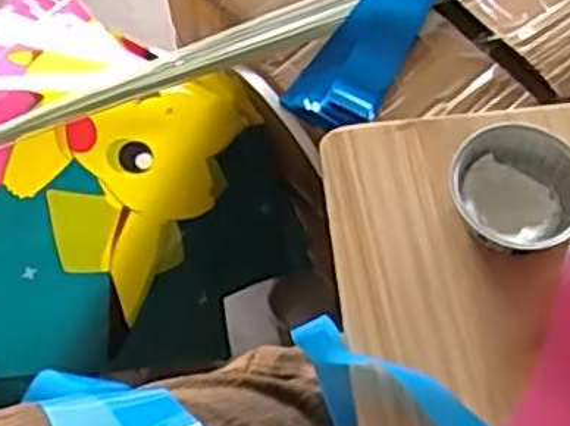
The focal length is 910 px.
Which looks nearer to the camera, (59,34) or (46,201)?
(46,201)

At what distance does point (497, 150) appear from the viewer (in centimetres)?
57.8

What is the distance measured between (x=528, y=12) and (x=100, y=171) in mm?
443

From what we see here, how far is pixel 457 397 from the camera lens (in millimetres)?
530

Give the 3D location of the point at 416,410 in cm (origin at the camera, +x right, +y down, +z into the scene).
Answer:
(7.7, 11.5, 53.3)

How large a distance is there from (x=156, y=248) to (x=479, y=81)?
347 mm

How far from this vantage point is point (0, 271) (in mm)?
852

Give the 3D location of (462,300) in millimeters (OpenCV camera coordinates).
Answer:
(109, 54, 558)

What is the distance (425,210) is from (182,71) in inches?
13.25

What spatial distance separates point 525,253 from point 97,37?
0.586m

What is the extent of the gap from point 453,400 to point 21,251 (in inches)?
19.08

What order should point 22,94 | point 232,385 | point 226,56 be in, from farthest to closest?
point 22,94, point 226,56, point 232,385

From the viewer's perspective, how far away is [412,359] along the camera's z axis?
1.799 feet

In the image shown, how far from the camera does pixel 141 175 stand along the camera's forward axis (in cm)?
88.6

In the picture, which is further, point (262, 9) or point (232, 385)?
point (262, 9)

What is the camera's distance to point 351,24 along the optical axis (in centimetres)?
86.3

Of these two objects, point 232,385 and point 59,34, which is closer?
point 232,385

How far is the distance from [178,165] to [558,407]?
1.587ft

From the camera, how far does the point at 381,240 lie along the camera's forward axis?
1.880 feet

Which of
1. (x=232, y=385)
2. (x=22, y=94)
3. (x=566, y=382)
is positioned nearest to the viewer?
(x=566, y=382)

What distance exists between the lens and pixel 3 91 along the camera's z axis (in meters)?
0.950

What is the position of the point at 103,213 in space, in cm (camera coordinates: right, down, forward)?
(-17.1, 0.1, 86.0)

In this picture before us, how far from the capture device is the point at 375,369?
54.1 centimetres
